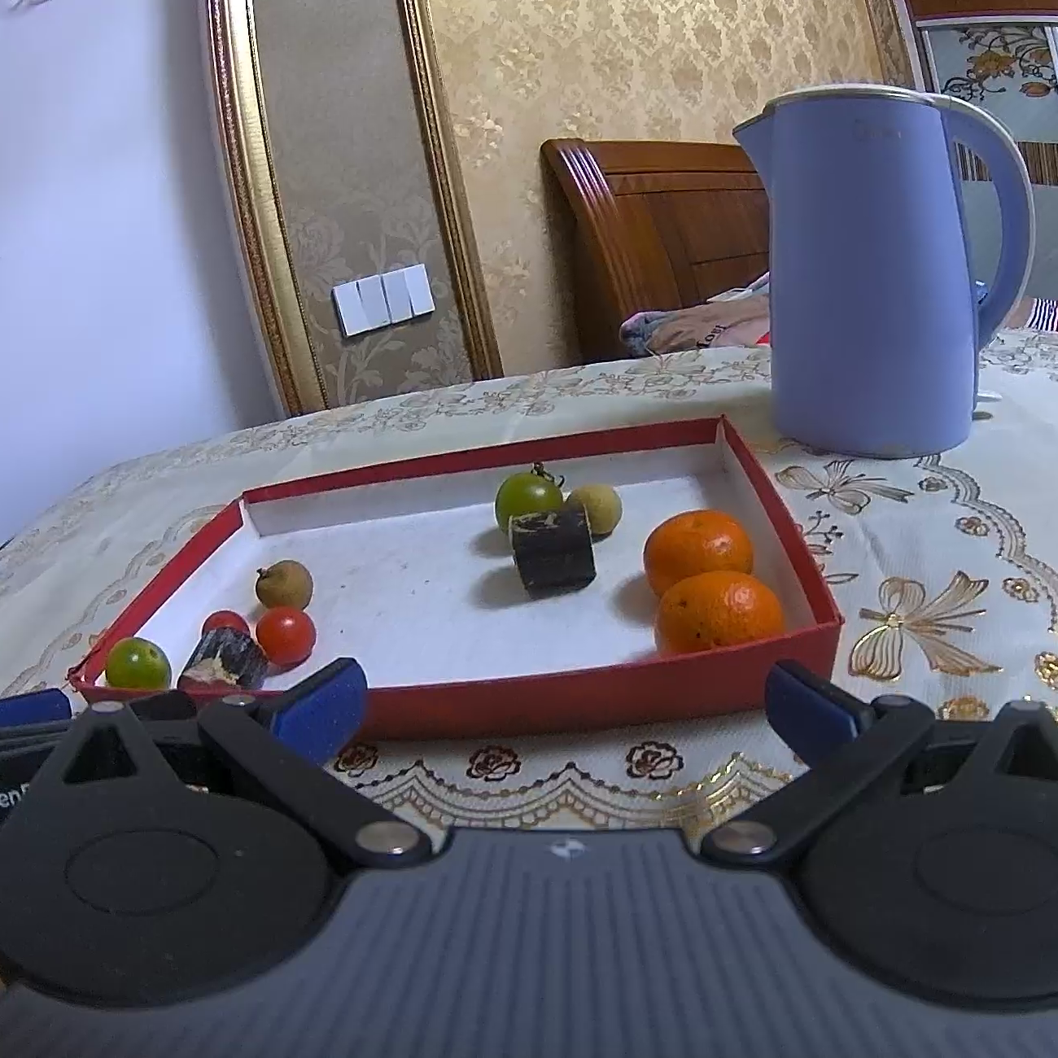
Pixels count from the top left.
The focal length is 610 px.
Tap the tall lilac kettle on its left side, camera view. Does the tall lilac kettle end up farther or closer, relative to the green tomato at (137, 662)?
Farther
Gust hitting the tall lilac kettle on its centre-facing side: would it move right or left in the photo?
Right
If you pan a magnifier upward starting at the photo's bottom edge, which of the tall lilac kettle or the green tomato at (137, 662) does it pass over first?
The green tomato
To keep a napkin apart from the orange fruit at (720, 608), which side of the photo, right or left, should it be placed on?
Left
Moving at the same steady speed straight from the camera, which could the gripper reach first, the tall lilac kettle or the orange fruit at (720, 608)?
The orange fruit
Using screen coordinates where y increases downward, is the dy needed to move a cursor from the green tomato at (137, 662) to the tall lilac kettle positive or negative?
Negative
